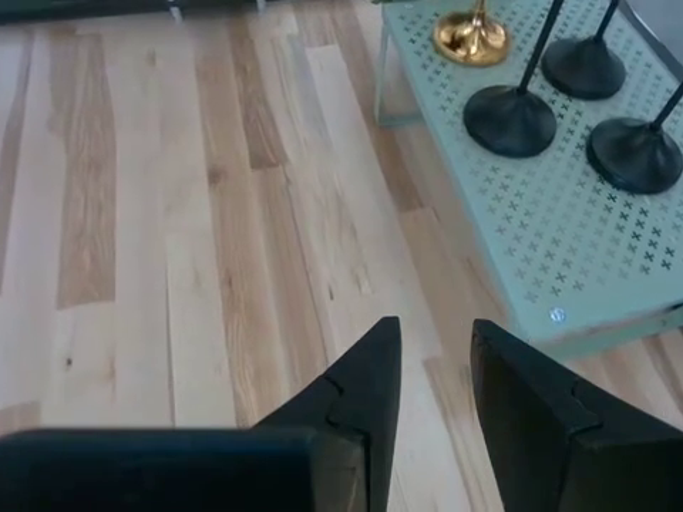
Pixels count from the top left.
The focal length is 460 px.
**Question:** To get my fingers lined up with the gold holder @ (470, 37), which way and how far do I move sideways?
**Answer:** 5.1 cm right or so.

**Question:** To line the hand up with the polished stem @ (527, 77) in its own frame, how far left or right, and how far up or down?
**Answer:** Shift 8.0 cm right and 6.0 cm up.

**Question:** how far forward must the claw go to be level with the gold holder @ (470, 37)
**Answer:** It's 31.3 cm.

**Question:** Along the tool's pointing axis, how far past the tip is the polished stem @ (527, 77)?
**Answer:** Roughly 23.9 cm ahead of the tips.

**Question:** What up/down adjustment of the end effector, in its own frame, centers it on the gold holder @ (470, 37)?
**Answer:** It's 9.1 cm up in the gripper's frame.

